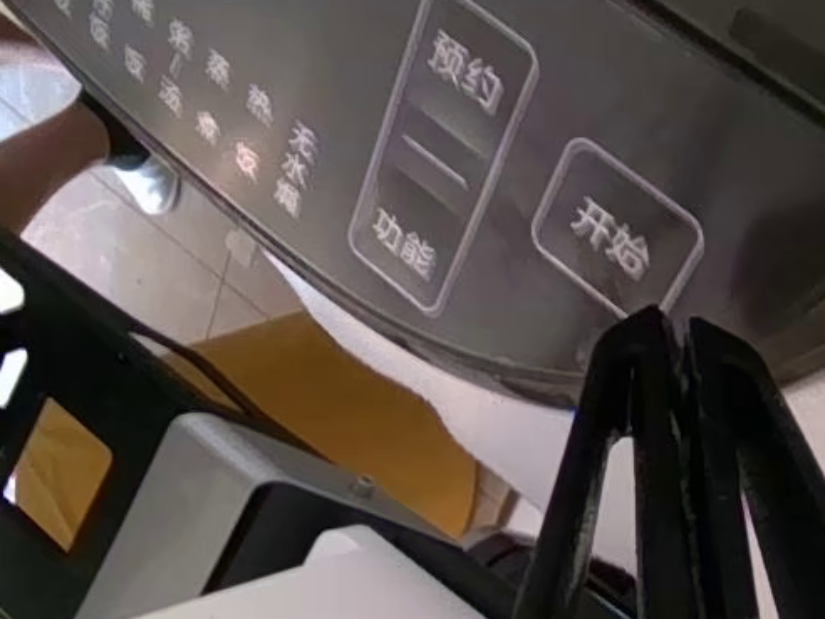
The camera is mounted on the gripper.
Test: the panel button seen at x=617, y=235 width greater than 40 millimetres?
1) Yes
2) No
2
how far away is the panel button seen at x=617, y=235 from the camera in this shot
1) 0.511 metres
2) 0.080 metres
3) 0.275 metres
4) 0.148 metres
4
